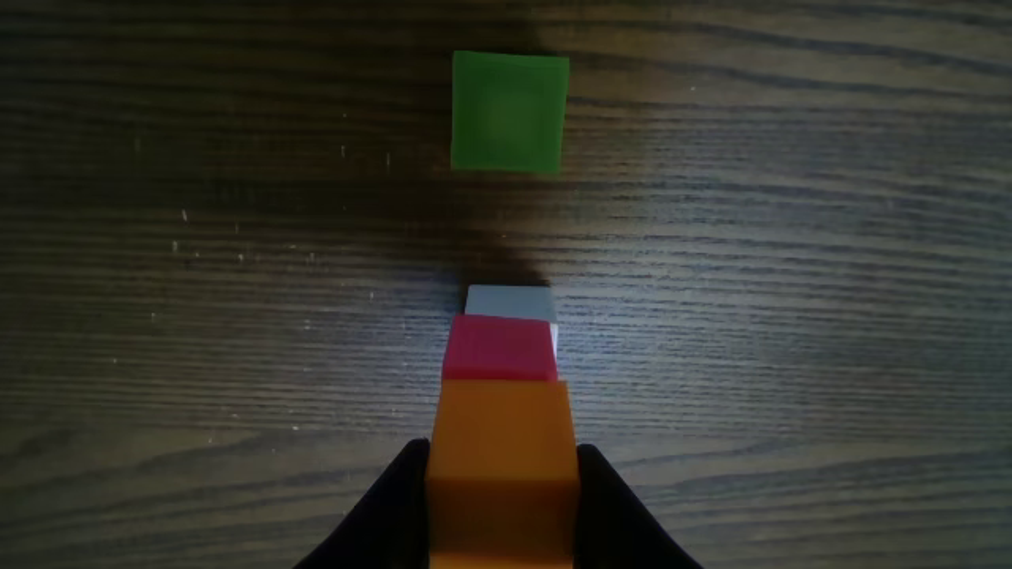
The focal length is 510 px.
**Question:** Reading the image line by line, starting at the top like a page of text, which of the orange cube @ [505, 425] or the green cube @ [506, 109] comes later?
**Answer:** the orange cube

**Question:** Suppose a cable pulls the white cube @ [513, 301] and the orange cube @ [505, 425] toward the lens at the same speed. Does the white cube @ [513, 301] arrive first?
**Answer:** no

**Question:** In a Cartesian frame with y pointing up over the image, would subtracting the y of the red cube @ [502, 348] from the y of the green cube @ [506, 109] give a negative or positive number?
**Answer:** positive

